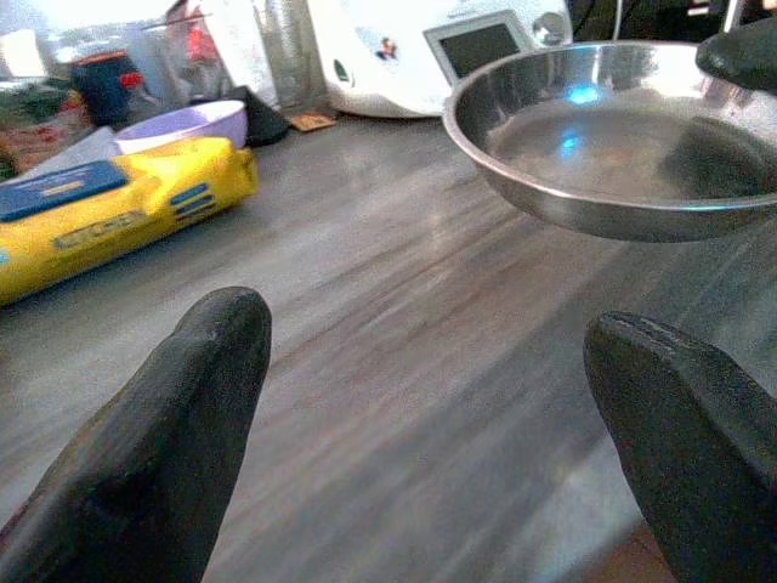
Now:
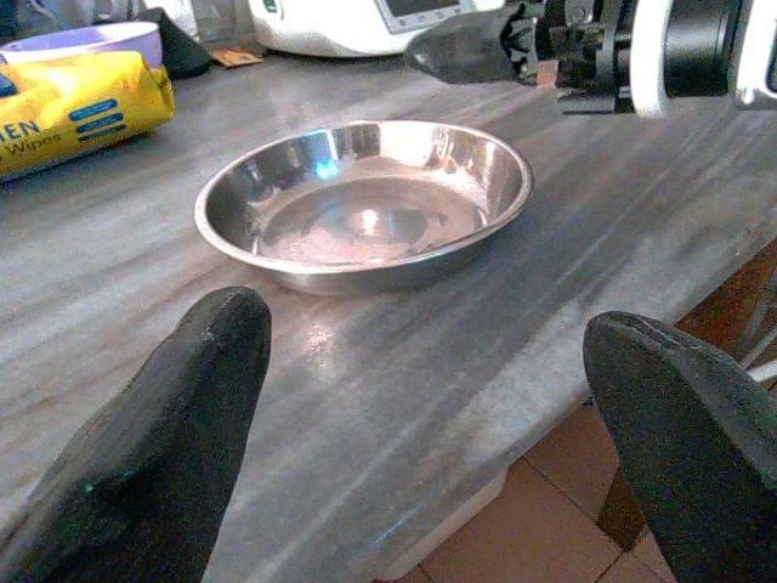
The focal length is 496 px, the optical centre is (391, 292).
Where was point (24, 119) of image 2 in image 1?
[134, 207]
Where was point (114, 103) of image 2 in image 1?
[206, 186]
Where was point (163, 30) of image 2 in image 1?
[248, 107]
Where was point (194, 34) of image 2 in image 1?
[274, 103]
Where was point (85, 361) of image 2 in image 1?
hidden
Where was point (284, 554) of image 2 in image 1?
out of view
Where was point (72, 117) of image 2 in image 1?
[172, 202]
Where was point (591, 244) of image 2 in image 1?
hidden
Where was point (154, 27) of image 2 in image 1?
[241, 105]
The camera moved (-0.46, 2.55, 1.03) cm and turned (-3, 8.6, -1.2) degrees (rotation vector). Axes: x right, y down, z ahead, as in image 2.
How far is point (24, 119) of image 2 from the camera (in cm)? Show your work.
Match in image 1: (134, 207)
Lens distortion: small
Corrected for the turn = (134, 207) rotated by (3, -8.6, 1.2) degrees = (29, 163)
Disparity in y = 163 - 119 = 44 px
Pixels from centre = 163 - 292 = -129 px
Depth = (focal length * move down - pixels from centre * move ahead) / disparity = (496 * 2.55 - (-129) * 1.03) / 44 = (1264.8 - (-132.87)) / 44 = 1397.67 / 44 = 31.8 cm
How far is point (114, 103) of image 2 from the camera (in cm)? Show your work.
Match in image 1: (206, 186)
Lens distortion: small
Corrected for the turn = (206, 186) rotated by (3, -8.6, 1.2) degrees = (115, 145)
Disparity in y = 145 - 103 = 42 px
Pixels from centre = 145 - 292 = -147 px
Depth = (focal length * move down - pixels from centre * move ahead) / disparity = (496 * 2.55 - (-147) * 1.03) / 42 = (1264.8 - (-151.41)) / 42 = 1416.21 / 42 = 33.7 cm
